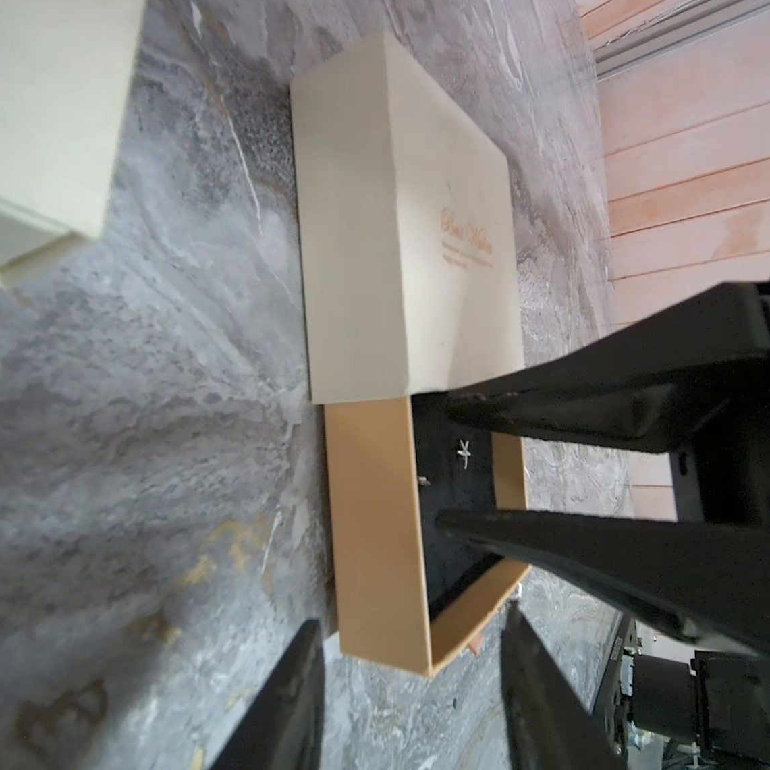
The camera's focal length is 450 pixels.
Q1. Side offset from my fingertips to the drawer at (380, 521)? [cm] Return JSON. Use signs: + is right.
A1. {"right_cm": -0.9}

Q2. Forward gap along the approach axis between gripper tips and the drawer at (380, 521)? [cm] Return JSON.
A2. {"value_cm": 3.2}

